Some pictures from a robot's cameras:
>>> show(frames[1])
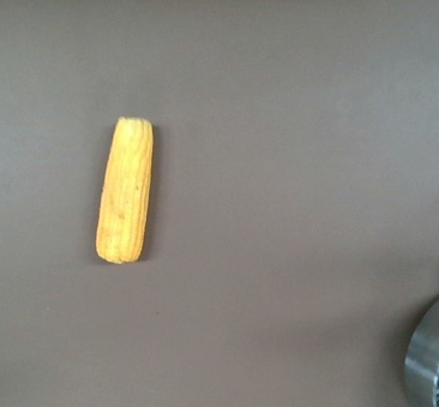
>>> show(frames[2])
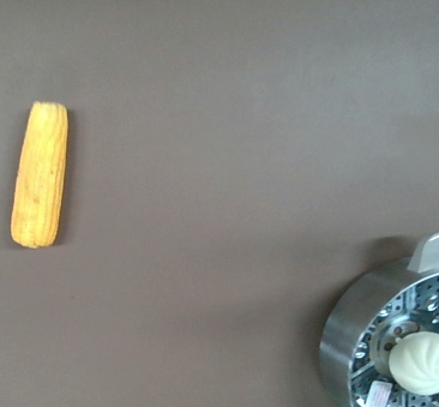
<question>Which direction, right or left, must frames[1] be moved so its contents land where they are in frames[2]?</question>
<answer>Left</answer>
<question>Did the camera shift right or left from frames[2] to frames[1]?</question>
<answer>Left</answer>
